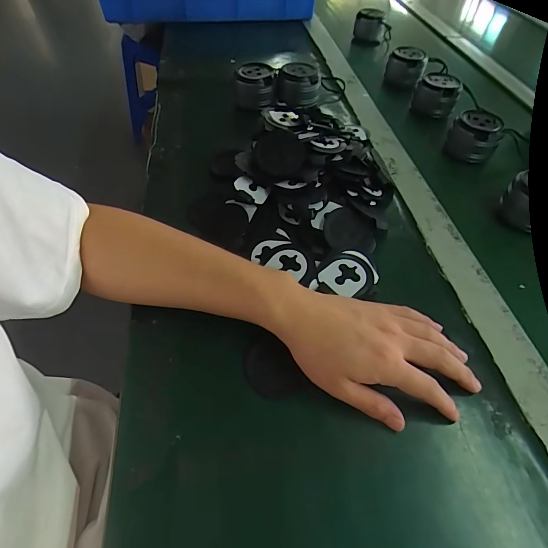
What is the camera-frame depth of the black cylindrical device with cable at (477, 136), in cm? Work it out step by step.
Edges: (485, 110), (461, 161)
Physical span across the line of sight ≈ 9.0 cm
Apparent span = √((485 − 461)² + (161 − 110)²) = 56 px
Focal length ≈ 350 px
Distance from the camera = focal length × physical span ÷ apparent span = 350 × 9.0 ÷ 56 = 56.2 cm
